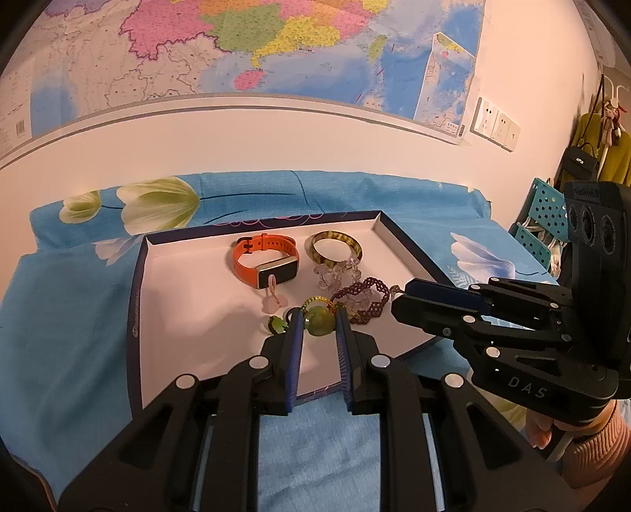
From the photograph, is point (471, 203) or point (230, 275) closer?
point (230, 275)

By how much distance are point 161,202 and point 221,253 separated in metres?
0.134

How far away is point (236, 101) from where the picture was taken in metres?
0.254

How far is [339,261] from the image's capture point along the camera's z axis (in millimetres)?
254

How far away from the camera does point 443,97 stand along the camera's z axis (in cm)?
33.6

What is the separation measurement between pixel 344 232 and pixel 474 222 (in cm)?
34.4

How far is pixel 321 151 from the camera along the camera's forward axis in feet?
1.132

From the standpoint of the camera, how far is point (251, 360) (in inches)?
3.14

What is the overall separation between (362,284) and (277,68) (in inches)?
11.13

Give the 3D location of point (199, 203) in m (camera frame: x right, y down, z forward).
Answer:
(-0.161, -0.070, 0.300)

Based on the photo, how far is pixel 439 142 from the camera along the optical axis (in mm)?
404

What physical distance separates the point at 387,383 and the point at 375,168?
389mm

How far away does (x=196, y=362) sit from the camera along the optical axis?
153 mm

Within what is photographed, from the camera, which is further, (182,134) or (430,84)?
(430,84)

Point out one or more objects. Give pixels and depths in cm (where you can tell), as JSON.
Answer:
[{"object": "small pink charm", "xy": [272, 301], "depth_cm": 20.6}, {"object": "clear crystal bracelet", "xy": [337, 271]}, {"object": "orange smart band", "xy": [265, 260]}, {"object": "amber bangle", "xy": [335, 248]}, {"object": "maroon beaded bracelet", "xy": [361, 301]}, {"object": "large map", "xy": [236, 59], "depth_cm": 21.5}]

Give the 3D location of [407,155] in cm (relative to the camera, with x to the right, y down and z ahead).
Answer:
(16.6, -18.2, 40.1)

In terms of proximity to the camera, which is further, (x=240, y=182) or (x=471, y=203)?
(x=471, y=203)

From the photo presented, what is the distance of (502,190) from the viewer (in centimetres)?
59.5
